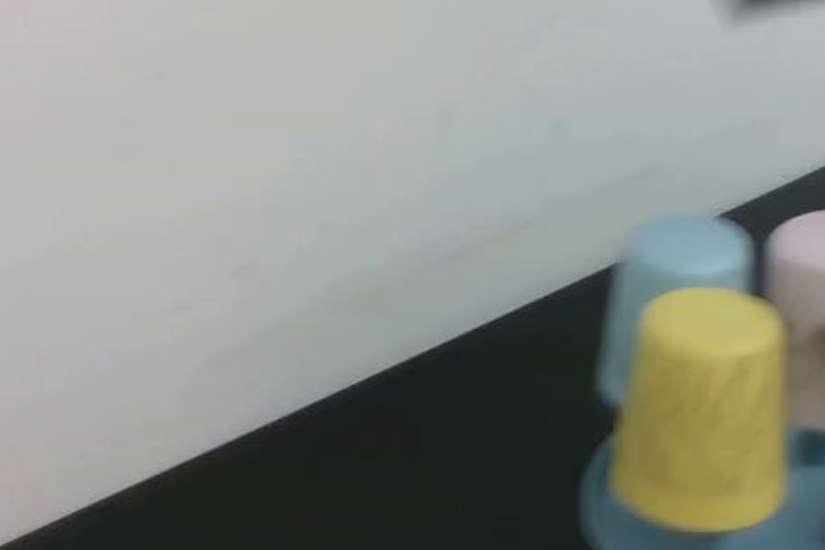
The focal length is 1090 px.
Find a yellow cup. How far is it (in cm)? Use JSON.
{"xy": [698, 446], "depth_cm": 48.9}
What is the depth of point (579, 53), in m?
0.729
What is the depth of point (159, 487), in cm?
65.0
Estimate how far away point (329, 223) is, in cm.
65.6
